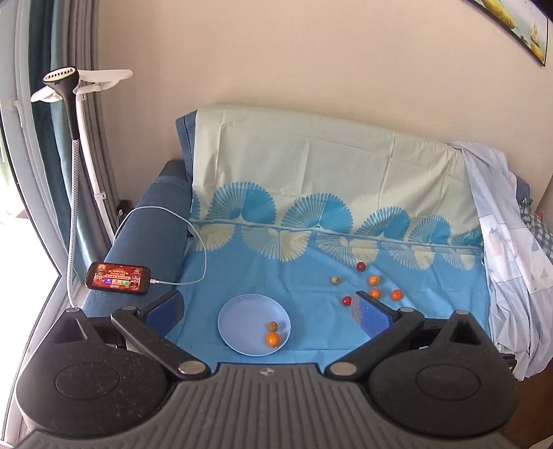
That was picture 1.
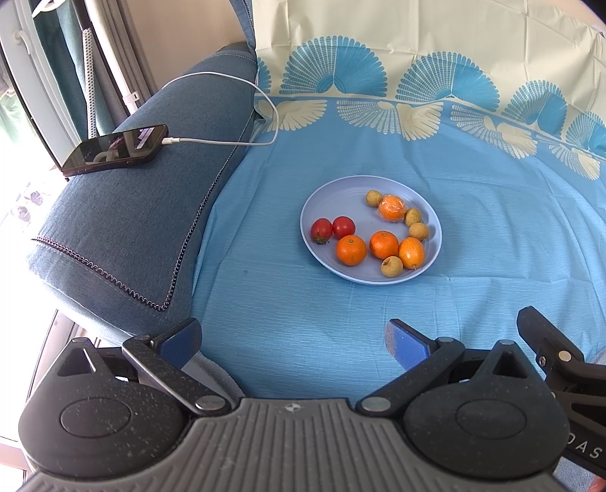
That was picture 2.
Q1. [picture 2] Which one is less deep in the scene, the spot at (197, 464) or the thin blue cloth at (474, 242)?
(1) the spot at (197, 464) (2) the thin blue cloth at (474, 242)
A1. 1

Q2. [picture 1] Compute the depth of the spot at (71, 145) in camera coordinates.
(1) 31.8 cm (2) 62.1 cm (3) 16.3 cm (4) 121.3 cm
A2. 2

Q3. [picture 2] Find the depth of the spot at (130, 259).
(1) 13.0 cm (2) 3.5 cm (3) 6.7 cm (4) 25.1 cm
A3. 4

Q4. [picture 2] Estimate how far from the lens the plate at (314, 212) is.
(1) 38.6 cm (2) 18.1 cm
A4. 1

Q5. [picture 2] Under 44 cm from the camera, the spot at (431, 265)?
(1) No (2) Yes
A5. 2

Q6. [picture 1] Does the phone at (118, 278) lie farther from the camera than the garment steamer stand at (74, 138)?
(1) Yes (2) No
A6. 2

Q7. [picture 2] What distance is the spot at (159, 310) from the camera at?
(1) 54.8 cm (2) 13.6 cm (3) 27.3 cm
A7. 3

